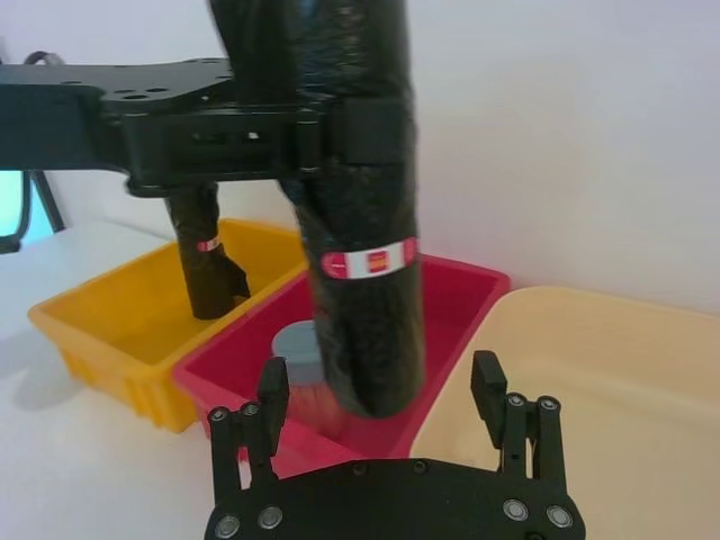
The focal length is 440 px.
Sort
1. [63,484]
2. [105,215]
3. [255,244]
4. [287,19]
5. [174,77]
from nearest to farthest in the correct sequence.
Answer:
1. [287,19]
2. [174,77]
3. [63,484]
4. [255,244]
5. [105,215]

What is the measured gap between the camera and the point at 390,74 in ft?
0.397

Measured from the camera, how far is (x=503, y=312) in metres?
0.361

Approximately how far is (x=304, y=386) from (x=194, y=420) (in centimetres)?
11.8

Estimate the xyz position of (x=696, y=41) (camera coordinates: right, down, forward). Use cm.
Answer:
(21.2, -14.5, 27.8)

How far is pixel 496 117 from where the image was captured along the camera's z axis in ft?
1.189

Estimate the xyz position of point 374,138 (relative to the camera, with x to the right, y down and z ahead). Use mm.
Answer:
(3, -37, 125)

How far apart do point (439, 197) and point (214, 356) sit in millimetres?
245

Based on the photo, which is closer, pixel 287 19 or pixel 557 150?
pixel 287 19

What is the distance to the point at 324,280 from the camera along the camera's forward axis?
6.04 inches

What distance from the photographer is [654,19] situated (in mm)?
284

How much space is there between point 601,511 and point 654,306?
15.8cm

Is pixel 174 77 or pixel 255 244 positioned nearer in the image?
pixel 174 77

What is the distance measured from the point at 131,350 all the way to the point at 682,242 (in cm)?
49.5

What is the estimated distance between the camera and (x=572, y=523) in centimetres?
9.7

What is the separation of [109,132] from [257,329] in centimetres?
25.6

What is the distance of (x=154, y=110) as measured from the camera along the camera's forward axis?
0.108 meters

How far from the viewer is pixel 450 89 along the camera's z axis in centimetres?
37.1

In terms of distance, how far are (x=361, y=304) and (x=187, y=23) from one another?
474 mm

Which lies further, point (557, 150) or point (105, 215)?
point (105, 215)

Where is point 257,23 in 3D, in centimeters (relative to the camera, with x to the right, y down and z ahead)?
(-2.7, -6.4, 11.3)

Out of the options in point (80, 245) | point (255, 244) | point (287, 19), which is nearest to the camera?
point (287, 19)

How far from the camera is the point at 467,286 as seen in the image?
42.0 centimetres
